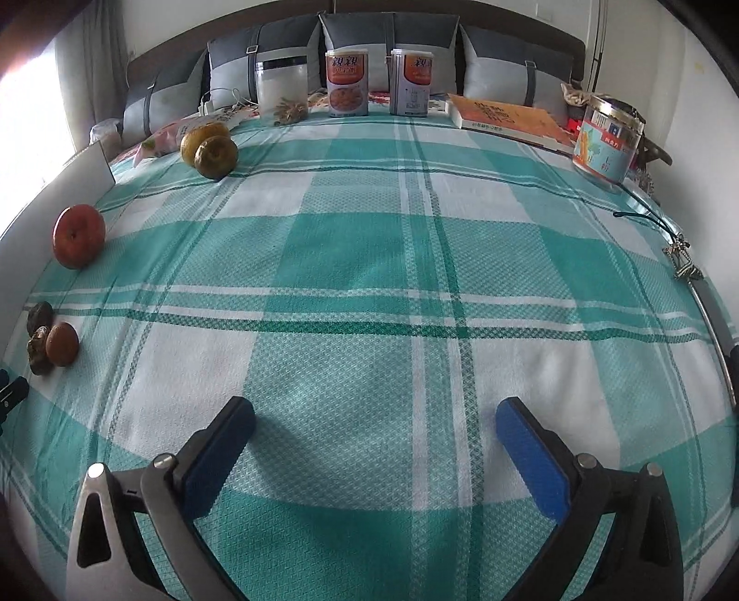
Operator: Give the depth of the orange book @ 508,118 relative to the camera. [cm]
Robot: about 33.8 cm
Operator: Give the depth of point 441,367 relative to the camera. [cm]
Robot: about 12.0 cm
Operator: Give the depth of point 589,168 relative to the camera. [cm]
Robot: about 26.9 cm
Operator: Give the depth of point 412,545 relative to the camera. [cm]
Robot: about 7.6 cm
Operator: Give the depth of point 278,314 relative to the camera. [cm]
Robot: about 13.7 cm
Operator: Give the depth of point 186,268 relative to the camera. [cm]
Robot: about 15.9 cm
